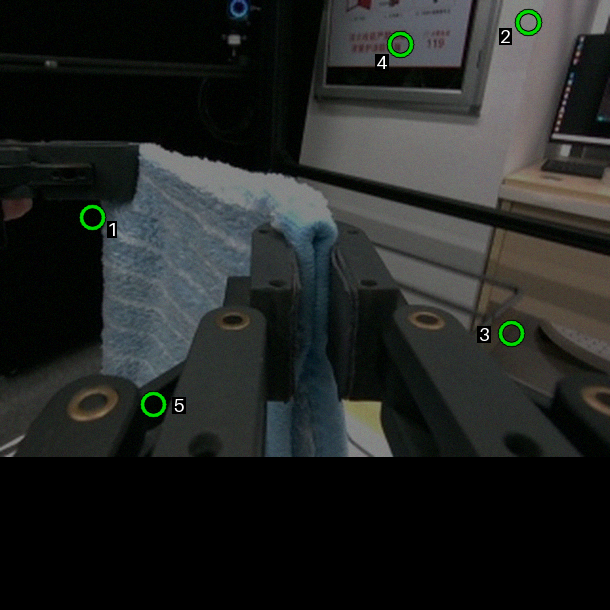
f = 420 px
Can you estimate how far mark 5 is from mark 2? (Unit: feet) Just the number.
4.6

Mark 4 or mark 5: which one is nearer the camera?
mark 5

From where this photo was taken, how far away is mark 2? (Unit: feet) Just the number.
3.8

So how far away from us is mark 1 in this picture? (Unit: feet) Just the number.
4.3

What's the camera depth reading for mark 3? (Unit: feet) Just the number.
5.9

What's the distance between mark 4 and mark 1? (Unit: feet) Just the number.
3.8

